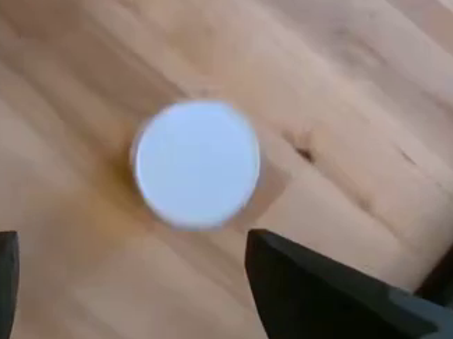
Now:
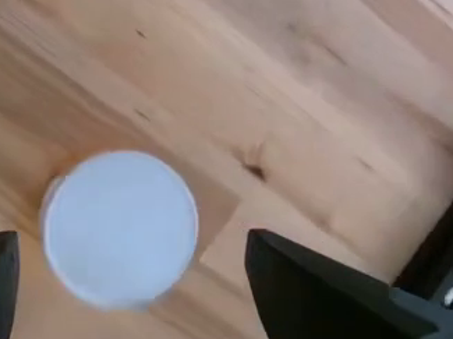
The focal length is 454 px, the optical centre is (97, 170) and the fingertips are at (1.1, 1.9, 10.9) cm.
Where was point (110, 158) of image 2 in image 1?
[186, 110]
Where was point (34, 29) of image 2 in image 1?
[122, 23]
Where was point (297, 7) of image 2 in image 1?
[345, 16]
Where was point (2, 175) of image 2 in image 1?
[85, 139]
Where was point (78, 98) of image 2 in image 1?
[154, 79]
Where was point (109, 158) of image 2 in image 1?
[184, 110]
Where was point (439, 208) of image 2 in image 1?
out of view
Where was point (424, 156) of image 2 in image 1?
out of view
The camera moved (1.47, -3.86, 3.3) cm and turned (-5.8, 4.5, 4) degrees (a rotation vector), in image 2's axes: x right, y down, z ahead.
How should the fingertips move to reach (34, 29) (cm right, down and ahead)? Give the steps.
Same point in image 1: (122, 23)
Lens distortion: small
Without the rotation = (122, 23) rotated by (5.8, -4.5, -4) degrees = (74, -30)
Parallax in y = -30 - 29 = -59 px
Pixels from centre = -30 - 170 = -200 px
Depth = (focal length × move down - pixels from centre × move ahead) / parallax = (454 × (-3.86) - (-200) × 3.3) / (-59) = (-1752.44 - (-660)) / (-59) = -1092.44 / (-59) = 18.5 cm
Right of the camera = (x - centre x) × depth / focal length = (34 - 97) × 18.5 / 454 = -2.6 cm
Down from the camera = (y - centre y) × depth / focal length = (29 - 170) × 18.5 / 454 = -5.7 cm
Offset = (right, down, depth) - fingertips = (-2.6, -5.7, 18.5) - (1.1, 1.9, 10.9) = (-3.7, -7.6, 7.6) cm
If I closed now, would that point be between the fingertips? no
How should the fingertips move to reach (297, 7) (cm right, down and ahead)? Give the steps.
Same point in image 1: (345, 16)
Lens distortion: small
Without the rotation = (345, 16) rotated by (5.8, -4.5, -4) degrees = (297, -46)
Parallax in y = -46 - 7 = -53 px
Pixels from centre = -46 - 170 = -216 px
Depth = (focal length × move down - pixels from centre × move ahead) / parallax = (454 × (-3.86) - (-216) × 3.3) / (-53) = (-1752.44 - (-712.8)) / (-53) = -1039.64 / (-53) = 19.6 cm
Right of the camera = (x - centre x) × depth / focal length = (297 - 97) × 19.6 / 454 = 8.6 cm
Down from the camera = (y - centre y) × depth / focal length = (7 - 170) × 19.6 / 454 = -7.0 cm
Offset = (right, down, depth) - fingertips = (8.6, -7.0, 19.6) - (1.1, 1.9, 10.9) = (7.5, -8.9, 8.7) cm
If I closed now, would that point be between the fingertips? no
